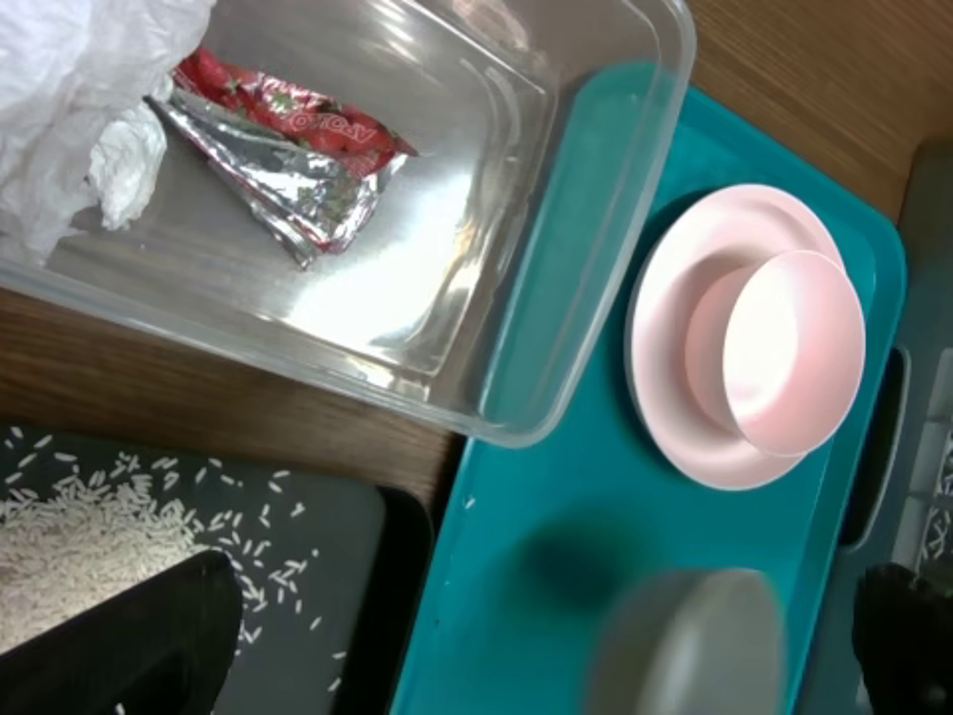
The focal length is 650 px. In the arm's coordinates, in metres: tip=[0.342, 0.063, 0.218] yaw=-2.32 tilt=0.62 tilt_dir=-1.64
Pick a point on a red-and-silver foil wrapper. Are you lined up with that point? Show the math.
Red-and-silver foil wrapper: at (306, 157)
Where the gripper would land if it went straight down: (303, 394)
Offset right in the image ≈ -0.003 m
Offset up in the image ≈ 0.099 m
Image right, in the arm's axes = (cos(yaw), sin(yaw)) = (cos(-2.32), sin(-2.32)) = (-0.681, -0.732)
Image up, in the arm's axes = (-sin(yaw), cos(yaw)) = (0.732, -0.681)
Move = offset right × image right + offset up × image up = -0.003 × (-0.681, -0.732) + 0.099 × (0.732, -0.681) = (0.075, -0.065) m
Target = tip + move = (0.342, 0.063) + (0.075, -0.065) = (0.417, -0.002) m
Distance to move = √(0.075² + (-0.065)²) = 0.099 m
Lined up (within 0.02 m)? 0.099 ≥ 0.02, so no
